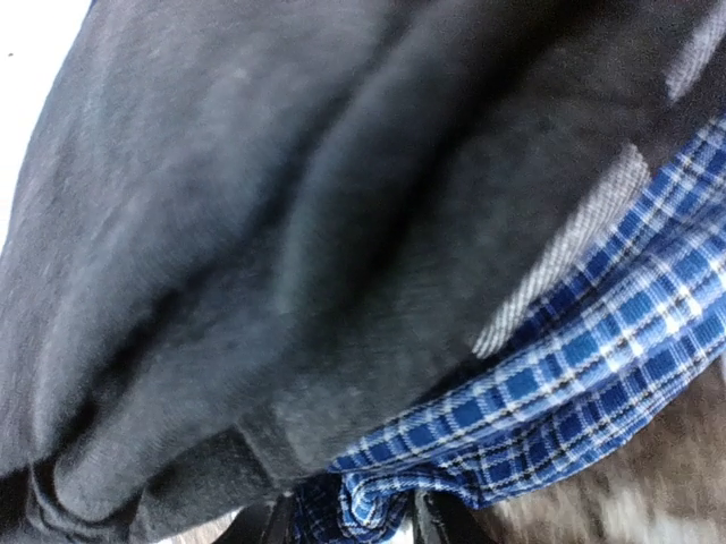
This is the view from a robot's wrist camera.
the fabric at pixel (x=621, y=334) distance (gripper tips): 7.2 centimeters
